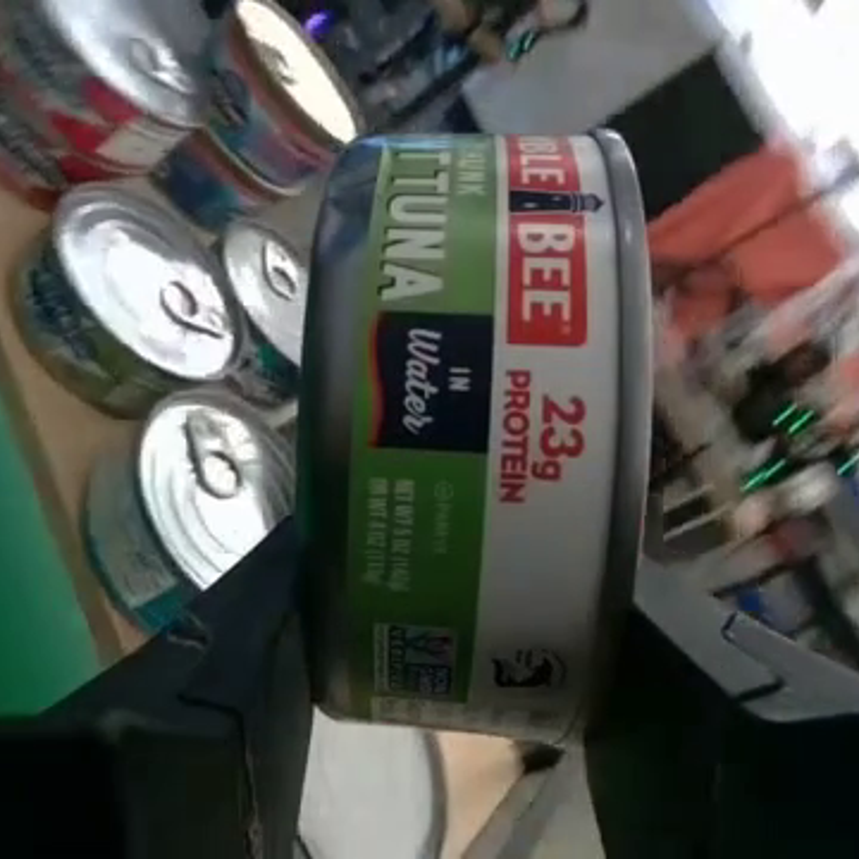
Would you mind estimating how wide the green-labelled tuna can at (476, 418) is, in cm? A rough figure will do. Format: JSON

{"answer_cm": 3}

how long is the thing, the green-labelled tuna can at (476, 418)
Answer in cm. A rough figure will do. Format: JSON

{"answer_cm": 7}

